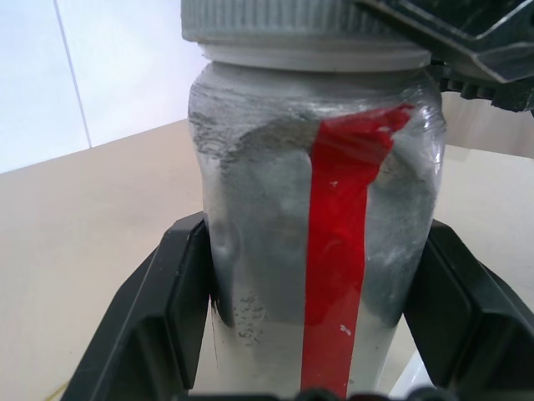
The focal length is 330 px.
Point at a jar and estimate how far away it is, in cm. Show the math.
Pixel: (275, 251)
Opposite edges: (204, 202), (439, 184)
Apparent size = sqrt((439 - 204)^2 + (202 - 184)^2) = 236 px
Physical size ≈ 4.6 cm
Distance from the camera = focal length * physical size / apparent size = 330 * 4.6 / 236 = 6.4 cm
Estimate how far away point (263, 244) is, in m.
0.064
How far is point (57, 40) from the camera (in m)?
0.526
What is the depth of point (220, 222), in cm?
6.7
